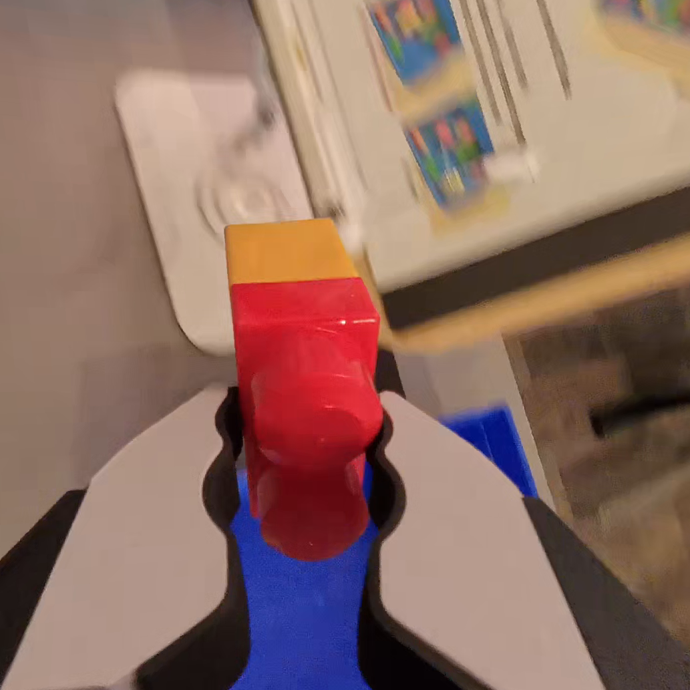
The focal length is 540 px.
depth to pixel (x=622, y=435) - 1.87 metres
distance from pixel (x=622, y=435) to pixel (x=652, y=334) - 0.47 metres
camera distance pixel (x=652, y=334) minus pixel (x=417, y=340) - 1.85 metres
distance camera to pixel (x=654, y=444) - 1.96 metres
depth of pixel (x=682, y=338) - 2.22 metres
pixel (x=646, y=86) camera depth - 0.26 metres
dist pixel (x=654, y=444) to pixel (x=646, y=86) - 2.00 metres
